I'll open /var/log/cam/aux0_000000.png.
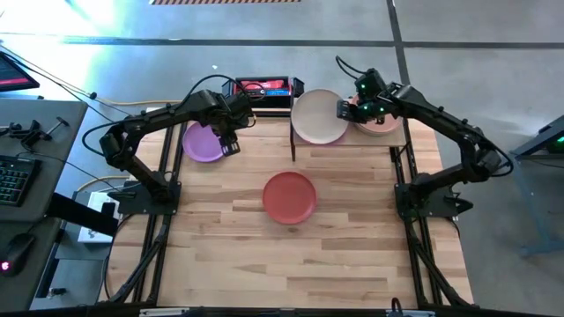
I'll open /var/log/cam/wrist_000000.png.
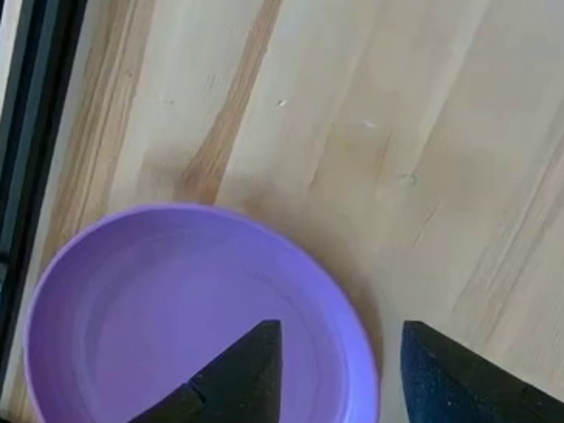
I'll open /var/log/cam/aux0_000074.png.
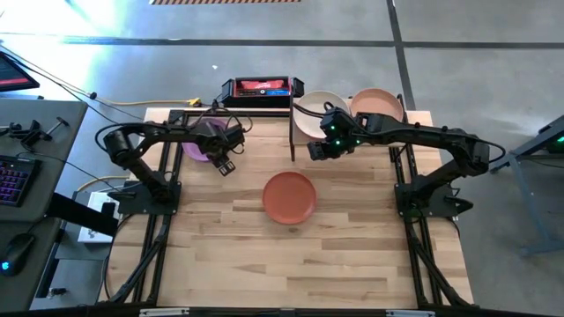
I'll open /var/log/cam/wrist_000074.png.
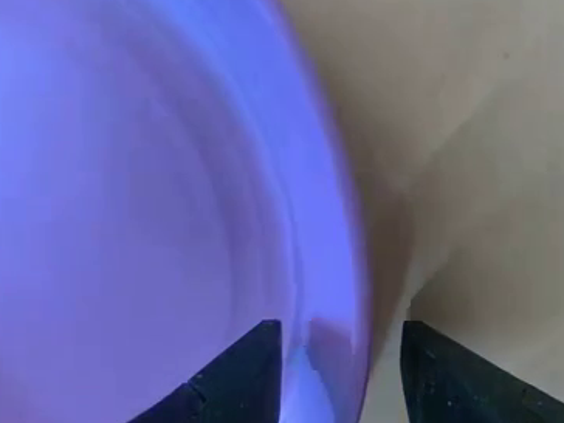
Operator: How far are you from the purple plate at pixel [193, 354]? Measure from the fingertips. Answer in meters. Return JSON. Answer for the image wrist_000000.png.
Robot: {"value_m": 0.196}
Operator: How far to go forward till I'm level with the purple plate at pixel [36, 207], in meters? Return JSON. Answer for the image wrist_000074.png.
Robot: {"value_m": 0.023}
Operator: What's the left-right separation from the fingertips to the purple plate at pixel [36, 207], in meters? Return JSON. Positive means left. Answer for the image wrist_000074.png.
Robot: {"left_m": 0.076}
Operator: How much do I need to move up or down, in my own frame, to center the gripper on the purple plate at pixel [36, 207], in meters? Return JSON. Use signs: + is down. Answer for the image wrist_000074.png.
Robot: {"down_m": -0.025}
